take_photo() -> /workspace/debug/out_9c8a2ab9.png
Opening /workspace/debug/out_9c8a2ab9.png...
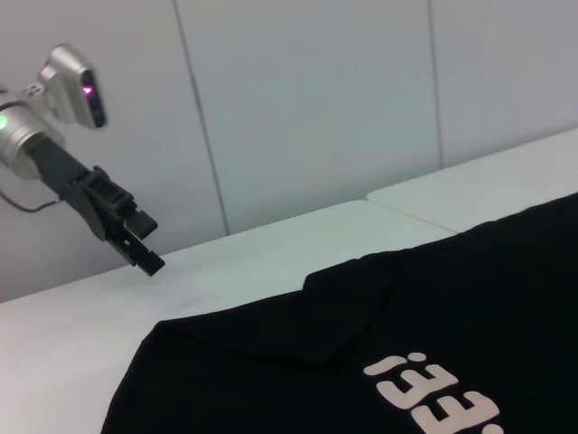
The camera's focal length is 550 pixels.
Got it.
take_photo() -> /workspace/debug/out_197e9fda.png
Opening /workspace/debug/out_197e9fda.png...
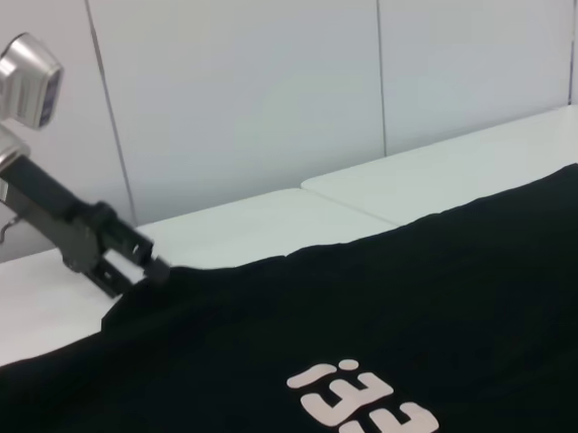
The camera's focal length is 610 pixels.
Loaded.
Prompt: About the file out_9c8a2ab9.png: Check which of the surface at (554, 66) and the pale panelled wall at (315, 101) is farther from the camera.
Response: the surface at (554, 66)

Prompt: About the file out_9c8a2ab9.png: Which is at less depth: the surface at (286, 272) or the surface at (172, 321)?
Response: the surface at (172, 321)

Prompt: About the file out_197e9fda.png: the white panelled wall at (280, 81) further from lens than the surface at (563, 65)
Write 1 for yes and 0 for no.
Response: 0

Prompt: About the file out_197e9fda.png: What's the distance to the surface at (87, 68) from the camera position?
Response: around 74.6 centimeters

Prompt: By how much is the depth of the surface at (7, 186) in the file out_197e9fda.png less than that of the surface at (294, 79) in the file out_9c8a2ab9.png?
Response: 29.6 centimeters

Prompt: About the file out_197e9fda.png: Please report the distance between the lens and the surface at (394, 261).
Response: around 56.6 centimeters

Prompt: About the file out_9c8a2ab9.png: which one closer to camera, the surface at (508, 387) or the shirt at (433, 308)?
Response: the surface at (508, 387)

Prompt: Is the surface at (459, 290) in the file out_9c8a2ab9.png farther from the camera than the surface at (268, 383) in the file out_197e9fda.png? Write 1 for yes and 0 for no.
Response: 1

